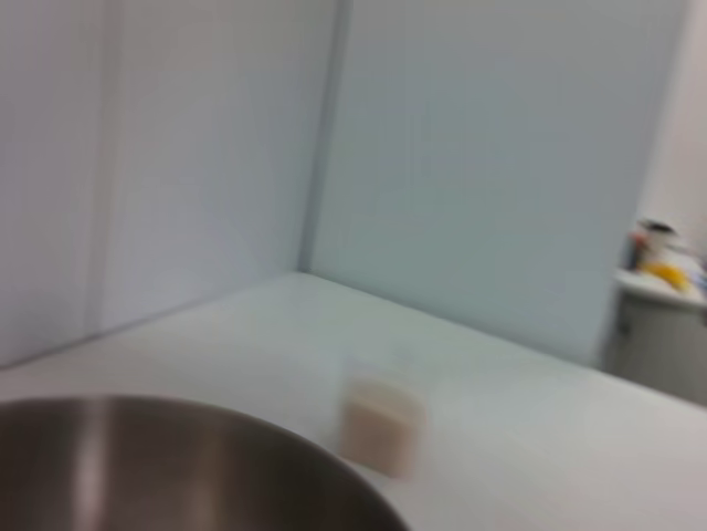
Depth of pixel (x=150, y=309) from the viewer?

65.3 cm

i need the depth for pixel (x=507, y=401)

66.1 cm

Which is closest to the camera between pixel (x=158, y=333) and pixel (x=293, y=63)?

pixel (x=158, y=333)

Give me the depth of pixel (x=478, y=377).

70.4 cm

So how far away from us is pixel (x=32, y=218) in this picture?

48.8 cm

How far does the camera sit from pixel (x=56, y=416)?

30.9 cm

